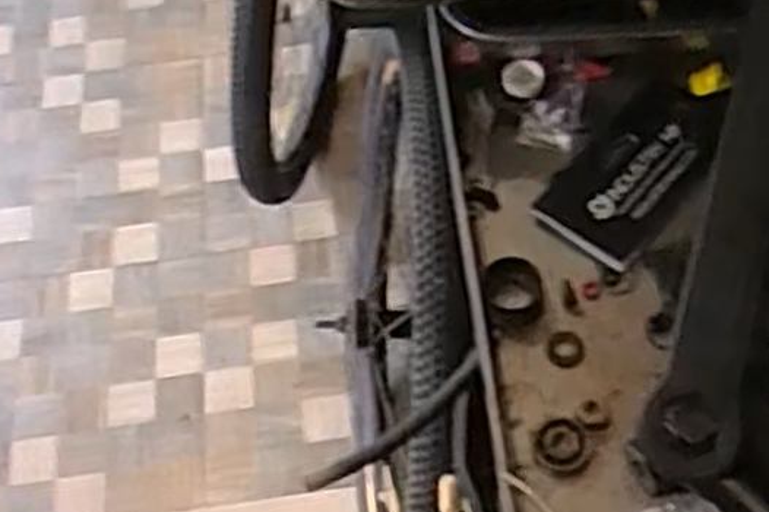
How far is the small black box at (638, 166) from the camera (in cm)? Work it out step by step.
Edges: (722, 97), (593, 263)
Actual span ≈ 12.0 cm
Apparent span = √((722 - 593)² + (263 - 97)²) = 210 px
Focal length ≈ 1100 px
Distance = focal length · actual span / apparent span = 1100 · 12.0 / 210 = 62.9 cm
